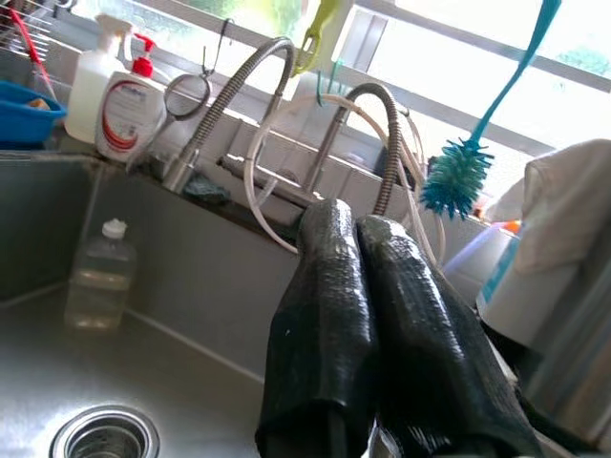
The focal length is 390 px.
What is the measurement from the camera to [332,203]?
0.09 m

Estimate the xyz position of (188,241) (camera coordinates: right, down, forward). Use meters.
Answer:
(-0.174, 0.029, 0.576)

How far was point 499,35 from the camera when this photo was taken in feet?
1.86

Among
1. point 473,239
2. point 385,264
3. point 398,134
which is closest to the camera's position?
point 385,264

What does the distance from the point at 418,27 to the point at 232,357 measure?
0.59m

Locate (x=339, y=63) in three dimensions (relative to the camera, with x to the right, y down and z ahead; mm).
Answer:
(52, -233, 562)

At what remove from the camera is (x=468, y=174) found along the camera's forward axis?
400 mm

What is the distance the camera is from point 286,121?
57.7 cm

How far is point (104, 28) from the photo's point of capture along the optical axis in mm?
602

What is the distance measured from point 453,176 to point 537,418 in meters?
0.24

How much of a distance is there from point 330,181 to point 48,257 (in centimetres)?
43.6

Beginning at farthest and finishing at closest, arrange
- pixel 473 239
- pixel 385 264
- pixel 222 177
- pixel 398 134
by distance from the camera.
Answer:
pixel 222 177 → pixel 473 239 → pixel 398 134 → pixel 385 264

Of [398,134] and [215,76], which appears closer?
[398,134]

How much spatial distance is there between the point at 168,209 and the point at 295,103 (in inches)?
9.63

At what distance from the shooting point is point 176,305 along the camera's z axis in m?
0.60

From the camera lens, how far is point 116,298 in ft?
1.82

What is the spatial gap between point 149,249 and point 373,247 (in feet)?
1.90

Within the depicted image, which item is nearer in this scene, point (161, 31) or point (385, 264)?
point (385, 264)

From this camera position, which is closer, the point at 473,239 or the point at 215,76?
the point at 473,239

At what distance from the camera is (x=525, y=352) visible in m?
0.39

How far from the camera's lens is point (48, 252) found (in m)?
0.57

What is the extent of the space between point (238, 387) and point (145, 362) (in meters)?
0.14

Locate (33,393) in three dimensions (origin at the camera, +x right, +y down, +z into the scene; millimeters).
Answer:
(-315, 200, 445)
